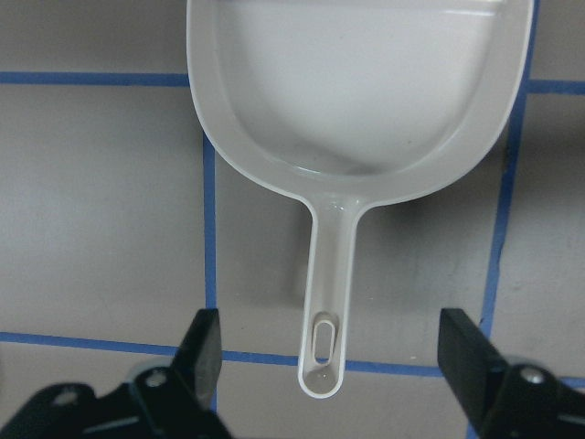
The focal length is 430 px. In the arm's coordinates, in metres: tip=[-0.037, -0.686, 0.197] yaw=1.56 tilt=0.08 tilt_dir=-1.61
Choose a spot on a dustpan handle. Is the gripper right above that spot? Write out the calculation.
Dustpan handle: pixel (327, 296)
Spot straight below the gripper: (337, 238)
Gap right in the picture ≈ -0.006 m
Gap up in the picture ≈ -0.036 m
Picture right, in the arm's axes = (cos(yaw), sin(yaw)) = (cos(1.56), sin(1.56)) = (0.011, 1.000)
Picture up, in the arm's axes = (-sin(yaw), cos(yaw)) = (-1.000, 0.011)
Move = gap right × picture right + gap up × picture up = -0.006 × (0.011, 1.000) + (-0.036) × (-1.000, 0.011) = (0.036, -0.006) m
Goal = tip + move = (-0.037, -0.686) + (0.036, -0.006) = (-0.001, -0.692) m
Distance to move = √(0.036² + (-0.006)²) = 0.036 m
Lined up (within 0.02 m)? 0.036 ≥ 0.02, so no
